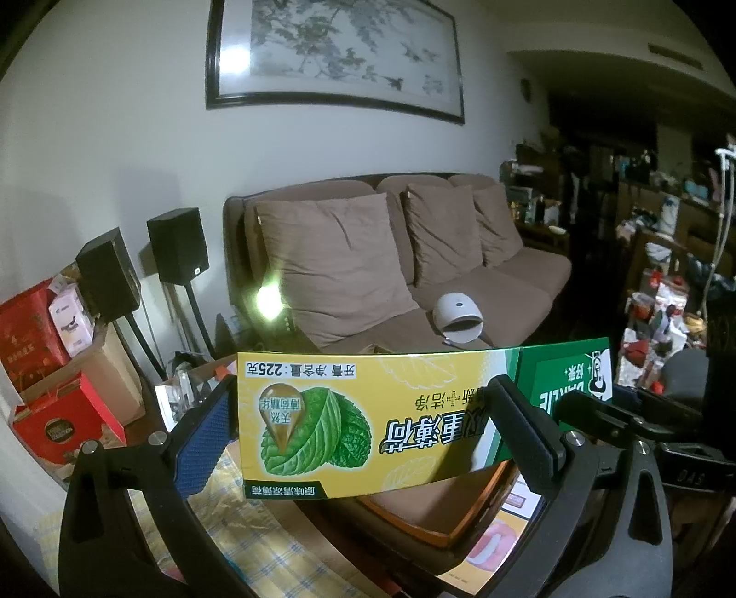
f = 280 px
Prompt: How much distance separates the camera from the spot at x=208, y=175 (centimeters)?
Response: About 88.5 centimeters

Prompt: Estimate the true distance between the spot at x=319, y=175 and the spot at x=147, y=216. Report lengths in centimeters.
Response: About 75.6 centimeters

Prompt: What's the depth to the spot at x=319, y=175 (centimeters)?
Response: About 118.6 centimeters

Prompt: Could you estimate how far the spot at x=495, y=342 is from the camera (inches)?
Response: About 37.1 inches

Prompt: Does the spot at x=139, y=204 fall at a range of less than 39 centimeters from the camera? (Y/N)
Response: N

